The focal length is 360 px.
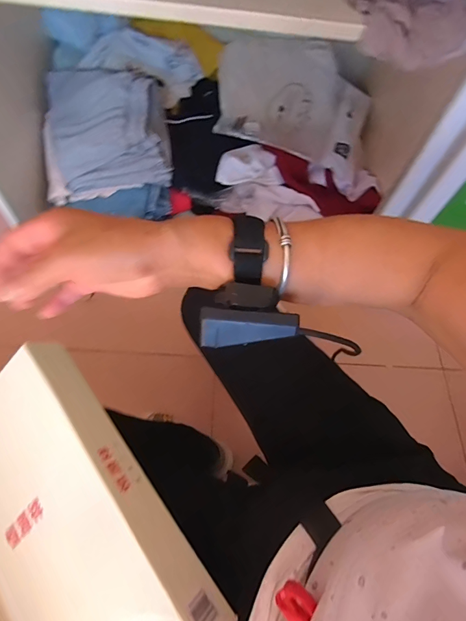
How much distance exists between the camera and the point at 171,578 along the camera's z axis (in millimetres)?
310

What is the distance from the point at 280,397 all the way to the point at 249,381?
4.8cm

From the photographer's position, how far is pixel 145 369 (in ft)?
2.827

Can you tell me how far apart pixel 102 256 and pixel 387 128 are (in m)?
0.963

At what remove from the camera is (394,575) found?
19.1cm

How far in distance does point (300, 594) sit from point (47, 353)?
32.8 centimetres

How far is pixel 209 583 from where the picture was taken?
329mm

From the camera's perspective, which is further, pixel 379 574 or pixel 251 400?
pixel 251 400

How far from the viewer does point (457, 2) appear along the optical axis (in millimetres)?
465

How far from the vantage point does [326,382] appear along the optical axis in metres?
0.491

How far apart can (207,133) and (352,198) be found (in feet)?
1.327

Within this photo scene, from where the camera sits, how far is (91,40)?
0.805 meters

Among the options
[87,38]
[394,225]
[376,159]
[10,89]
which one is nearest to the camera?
[394,225]

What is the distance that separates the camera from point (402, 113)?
2.939 feet

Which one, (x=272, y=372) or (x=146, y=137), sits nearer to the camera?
(x=272, y=372)

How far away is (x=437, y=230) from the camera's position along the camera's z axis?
0.255m

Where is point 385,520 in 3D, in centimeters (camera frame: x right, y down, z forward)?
(9.3, 12.9, 22.2)

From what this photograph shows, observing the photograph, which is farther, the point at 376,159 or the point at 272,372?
the point at 376,159

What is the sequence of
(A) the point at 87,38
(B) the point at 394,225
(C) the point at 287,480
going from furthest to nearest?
(A) the point at 87,38 → (C) the point at 287,480 → (B) the point at 394,225

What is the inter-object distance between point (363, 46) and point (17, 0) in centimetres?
46.3

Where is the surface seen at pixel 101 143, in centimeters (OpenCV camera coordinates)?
(-26.6, -33.8, 73.2)

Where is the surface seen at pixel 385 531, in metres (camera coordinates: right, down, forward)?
(0.090, 0.130, 0.214)

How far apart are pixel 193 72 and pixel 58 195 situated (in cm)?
46.7
